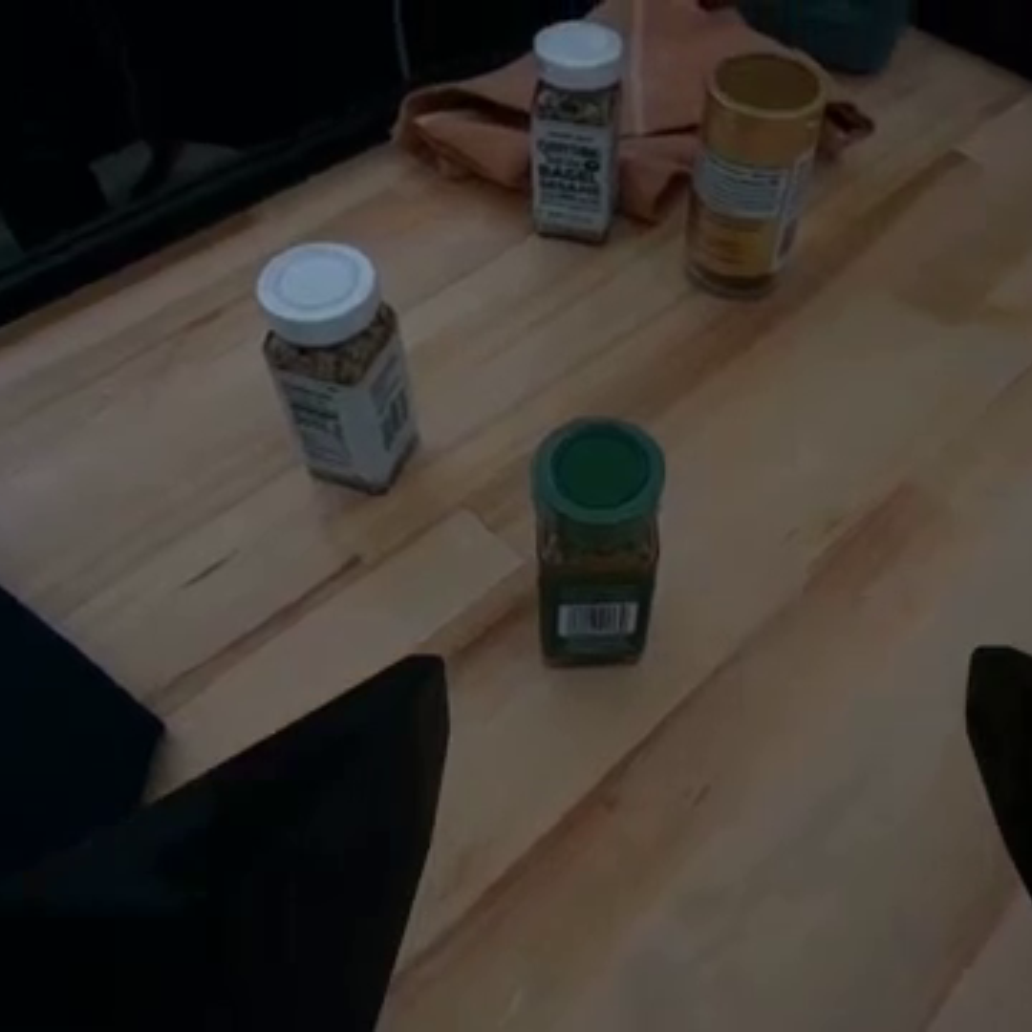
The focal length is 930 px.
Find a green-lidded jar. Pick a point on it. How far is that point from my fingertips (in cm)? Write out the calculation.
Where the fingertips would meet: at (711, 687), depth ≈ 11.0 cm
Green-lidded jar: at (600, 540), depth ≈ 30.7 cm
Ahead = object depth - fingertip depth = 30.7 - 11.0 = 19.7 cm
Right of the fingertips ≈ -1.8 cm
Down from the fingertips ≈ -1.4 cm
Total distance = √(ahead² + right² + down²) = √(19.7² + (-1.8)² + (-1.4)²) = 19.8 cm
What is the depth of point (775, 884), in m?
0.340
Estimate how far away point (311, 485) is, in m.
0.432
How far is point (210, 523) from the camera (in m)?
0.418
